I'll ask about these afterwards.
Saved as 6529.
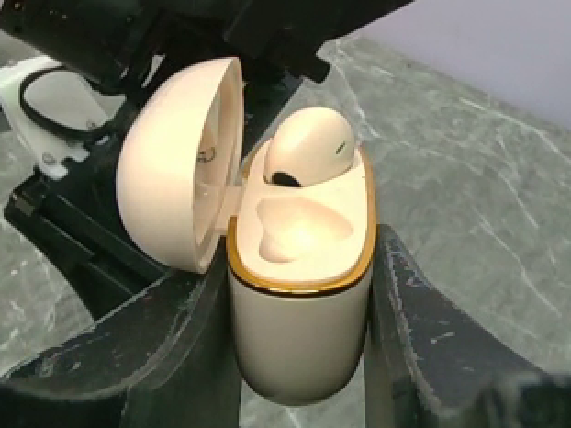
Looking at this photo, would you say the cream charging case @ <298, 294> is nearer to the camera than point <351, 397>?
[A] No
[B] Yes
B
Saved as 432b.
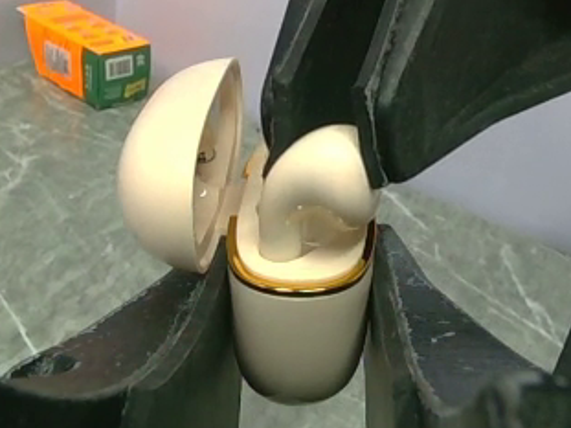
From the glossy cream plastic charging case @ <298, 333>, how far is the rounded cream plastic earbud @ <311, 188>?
2.2 cm
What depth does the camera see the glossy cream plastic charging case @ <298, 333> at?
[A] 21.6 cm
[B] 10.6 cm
B
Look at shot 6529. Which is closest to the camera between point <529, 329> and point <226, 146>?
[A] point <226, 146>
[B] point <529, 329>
A
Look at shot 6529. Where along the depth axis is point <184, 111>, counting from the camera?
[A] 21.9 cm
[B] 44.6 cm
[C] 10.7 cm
C
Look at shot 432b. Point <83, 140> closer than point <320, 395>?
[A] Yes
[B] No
B
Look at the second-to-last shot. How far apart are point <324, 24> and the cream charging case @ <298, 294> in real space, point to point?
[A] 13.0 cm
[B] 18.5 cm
B
